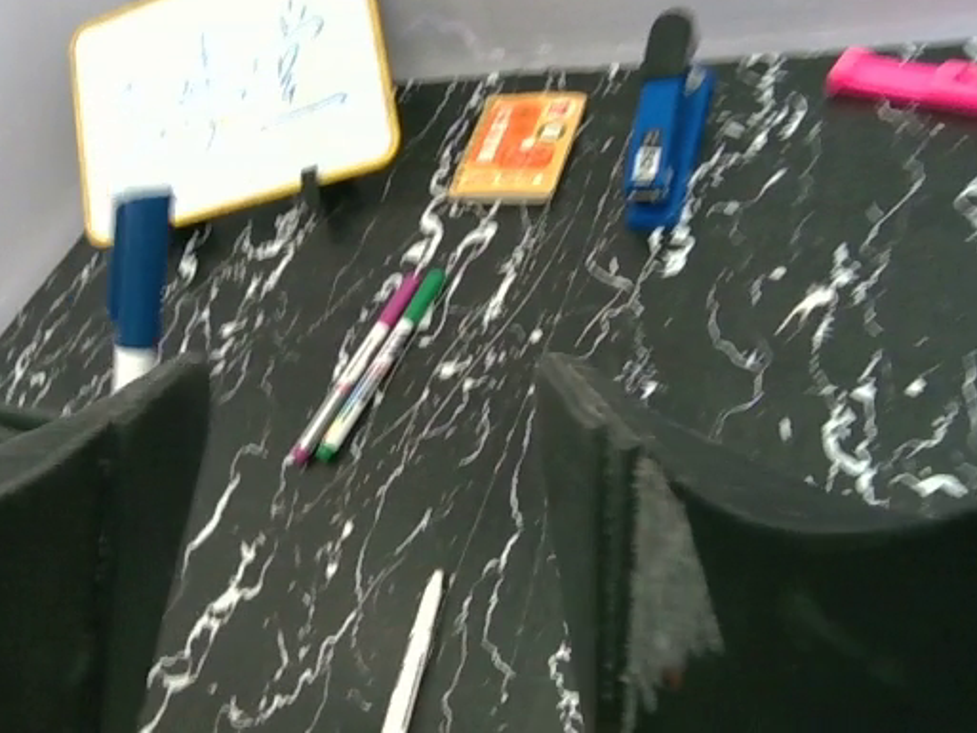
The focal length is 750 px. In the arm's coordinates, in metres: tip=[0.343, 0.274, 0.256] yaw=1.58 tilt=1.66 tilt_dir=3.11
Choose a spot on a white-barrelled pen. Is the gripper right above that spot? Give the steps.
White-barrelled pen: pixel (414, 665)
Where the gripper would land: (621, 701)
Gap right in the picture ≈ -0.089 m
Gap up in the picture ≈ 0.025 m
Picture right, in the arm's axes = (cos(yaw), sin(yaw)) = (cos(1.58), sin(1.58)) = (-0.009, 1.000)
Picture up, in the arm's axes = (-sin(yaw), cos(yaw)) = (-1.000, -0.009)
Move = gap right * picture right + gap up * picture up = -0.089 * (-0.009, 1.000) + 0.025 * (-1.000, -0.009) = (-0.024, -0.089) m
New position = tip + move = (0.343, 0.274) + (-0.024, -0.089) = (0.319, 0.185) m
Length of the move = sqrt((-0.024)^2 + (-0.089)^2) = 0.092 m
Lined up (within 0.02 m)? 0.092 >= 0.02, so no
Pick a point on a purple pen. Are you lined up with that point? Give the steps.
Purple pen: pixel (387, 318)
Where the gripper would land: (621, 701)
Gap right in the picture ≈ -0.099 m
Gap up in the picture ≈ 0.234 m
Picture right, in the arm's axes = (cos(yaw), sin(yaw)) = (cos(1.58), sin(1.58)) = (-0.009, 1.000)
Picture up, in the arm's axes = (-sin(yaw), cos(yaw)) = (-1.000, -0.009)
Move = gap right * picture right + gap up * picture up = -0.099 * (-0.009, 1.000) + 0.234 * (-1.000, -0.009) = (-0.233, -0.101) m
New position = tip + move = (0.343, 0.274) + (-0.233, -0.101) = (0.110, 0.173) m
Length of the move = sqrt((-0.233)^2 + (-0.101)^2) = 0.254 m
Lined up (within 0.02 m)? 0.254 >= 0.02, so no
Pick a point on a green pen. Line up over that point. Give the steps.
Green pen: pixel (366, 389)
Where the gripper would land: (621, 701)
Gap right in the picture ≈ -0.113 m
Gap up in the picture ≈ 0.184 m
Picture right, in the arm's axes = (cos(yaw), sin(yaw)) = (cos(1.58), sin(1.58)) = (-0.009, 1.000)
Picture up, in the arm's axes = (-sin(yaw), cos(yaw)) = (-1.000, -0.009)
Move = gap right * picture right + gap up * picture up = -0.113 * (-0.009, 1.000) + 0.184 * (-1.000, -0.009) = (-0.183, -0.115) m
New position = tip + move = (0.343, 0.274) + (-0.183, -0.115) = (0.160, 0.159) m
Length of the move = sqrt((-0.183)^2 + (-0.115)^2) = 0.216 m
Lined up before moving (within 0.02 m)? 0.216 >= 0.02, so no
